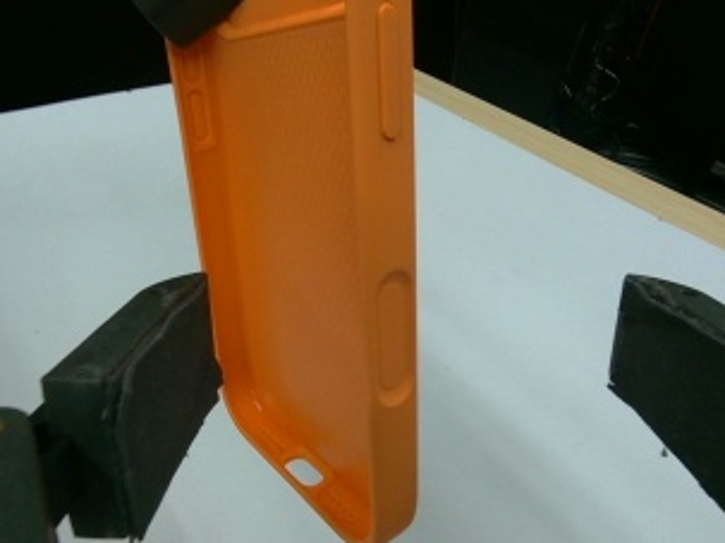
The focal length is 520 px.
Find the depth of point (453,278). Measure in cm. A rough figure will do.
32
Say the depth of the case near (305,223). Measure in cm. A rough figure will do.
12
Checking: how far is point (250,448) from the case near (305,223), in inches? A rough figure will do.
5
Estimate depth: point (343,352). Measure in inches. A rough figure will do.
5
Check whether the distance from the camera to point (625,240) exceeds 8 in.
Yes.
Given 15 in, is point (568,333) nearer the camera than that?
Yes.
